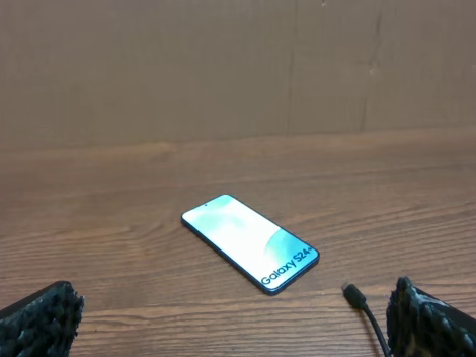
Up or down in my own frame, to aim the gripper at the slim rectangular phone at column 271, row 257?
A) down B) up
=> A) down
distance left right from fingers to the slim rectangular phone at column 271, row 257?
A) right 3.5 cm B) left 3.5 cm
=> A) right 3.5 cm
